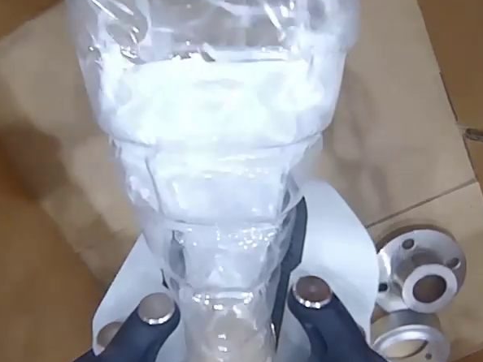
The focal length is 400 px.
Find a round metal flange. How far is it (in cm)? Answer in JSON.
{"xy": [421, 260], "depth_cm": 22.5}
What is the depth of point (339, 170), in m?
0.22
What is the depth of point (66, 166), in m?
0.22
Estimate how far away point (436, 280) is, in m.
0.23
